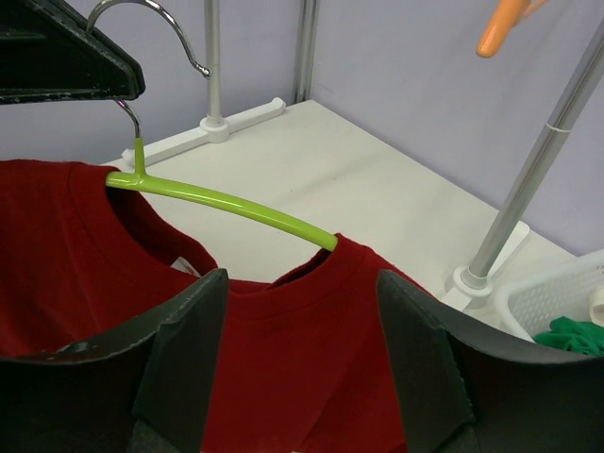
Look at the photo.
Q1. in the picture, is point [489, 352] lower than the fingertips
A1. Yes.

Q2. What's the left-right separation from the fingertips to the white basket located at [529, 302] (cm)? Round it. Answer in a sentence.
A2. With respect to the gripper tips, the lateral displacement of the white basket located at [529, 302] is 26 cm to the right.

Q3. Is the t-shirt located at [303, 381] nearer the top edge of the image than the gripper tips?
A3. No.

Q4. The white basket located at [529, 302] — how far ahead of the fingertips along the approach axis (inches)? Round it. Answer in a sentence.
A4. The remaining forward travel before the fingers are even with the white basket located at [529, 302] is 5 in.

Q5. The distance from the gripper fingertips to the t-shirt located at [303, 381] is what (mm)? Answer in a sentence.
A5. The distance separating the t-shirt located at [303, 381] from the fingertips is 118 mm.

